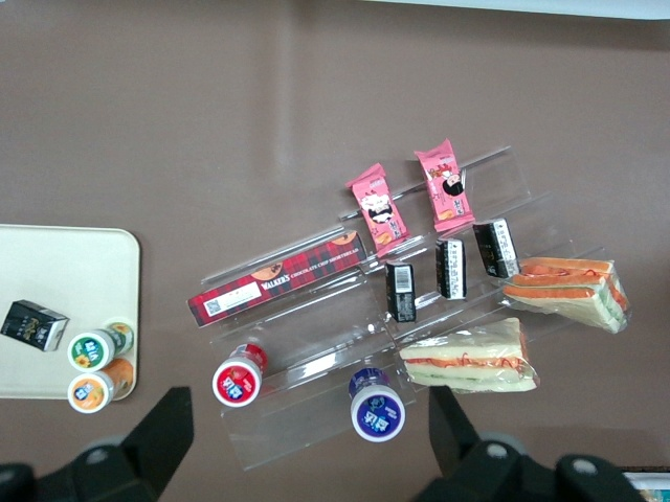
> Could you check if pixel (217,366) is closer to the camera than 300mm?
no
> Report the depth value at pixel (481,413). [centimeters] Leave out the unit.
65.0
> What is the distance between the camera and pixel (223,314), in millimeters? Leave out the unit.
524
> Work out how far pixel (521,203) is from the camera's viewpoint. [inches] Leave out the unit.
25.4
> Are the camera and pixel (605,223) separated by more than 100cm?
no
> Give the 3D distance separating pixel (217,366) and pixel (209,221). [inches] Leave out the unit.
9.0
